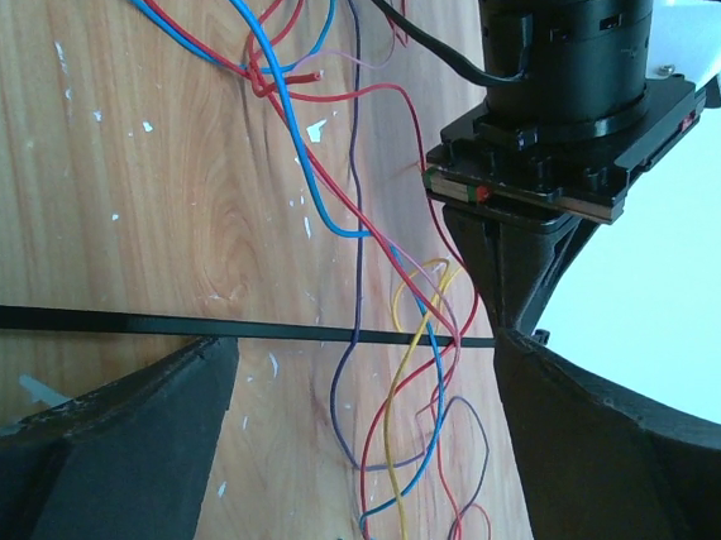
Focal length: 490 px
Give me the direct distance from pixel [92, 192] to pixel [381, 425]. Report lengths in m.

~0.180 m

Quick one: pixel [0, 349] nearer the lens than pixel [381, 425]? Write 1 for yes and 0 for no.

1

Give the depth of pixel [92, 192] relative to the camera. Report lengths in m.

~0.120 m

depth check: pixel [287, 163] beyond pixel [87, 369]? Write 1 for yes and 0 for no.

1

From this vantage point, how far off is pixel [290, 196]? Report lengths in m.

~0.191 m

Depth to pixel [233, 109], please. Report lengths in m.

~0.165 m

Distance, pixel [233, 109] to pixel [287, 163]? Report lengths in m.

~0.032 m

